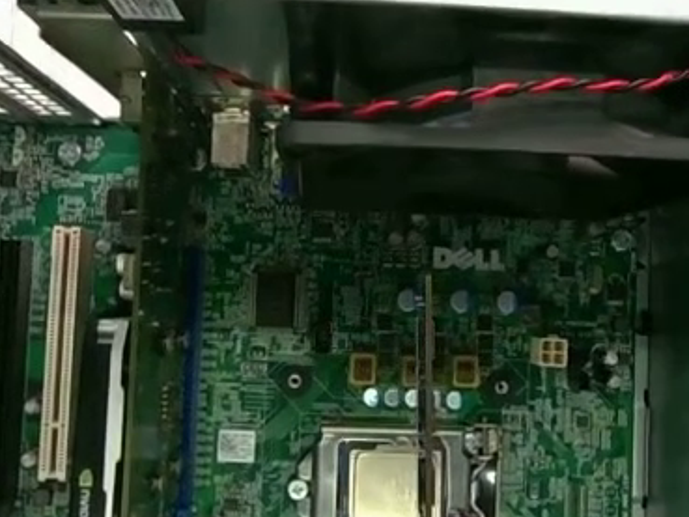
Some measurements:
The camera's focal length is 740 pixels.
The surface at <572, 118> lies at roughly 128 millimeters from the camera.
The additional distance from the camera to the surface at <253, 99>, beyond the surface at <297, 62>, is 104 millimeters.
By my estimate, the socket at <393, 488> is 259 millimeters from the camera.
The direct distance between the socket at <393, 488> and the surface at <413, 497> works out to 8 millimeters.
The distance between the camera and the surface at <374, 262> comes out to 270 millimeters.
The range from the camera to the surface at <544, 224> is 271 millimeters.
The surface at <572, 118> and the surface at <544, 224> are 148 millimeters apart.
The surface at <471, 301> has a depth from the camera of 269 millimeters.
